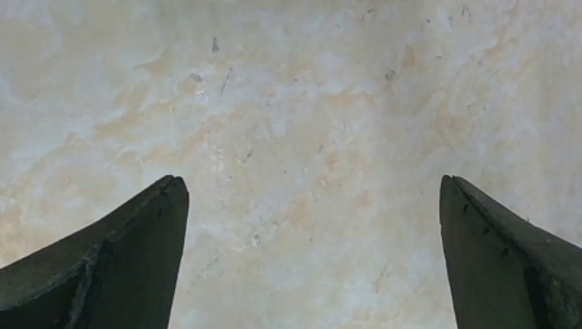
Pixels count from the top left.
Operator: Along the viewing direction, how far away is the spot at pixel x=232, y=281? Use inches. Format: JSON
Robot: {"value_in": 17}
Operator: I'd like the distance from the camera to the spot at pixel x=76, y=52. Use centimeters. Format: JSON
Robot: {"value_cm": 34}
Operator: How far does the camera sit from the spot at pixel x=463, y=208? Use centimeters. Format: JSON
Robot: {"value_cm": 12}
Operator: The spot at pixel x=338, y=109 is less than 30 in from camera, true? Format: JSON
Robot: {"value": true}
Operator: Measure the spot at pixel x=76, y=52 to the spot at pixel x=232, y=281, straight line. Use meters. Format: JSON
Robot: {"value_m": 0.19}
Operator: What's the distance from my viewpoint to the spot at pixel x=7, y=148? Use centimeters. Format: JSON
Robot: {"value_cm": 33}
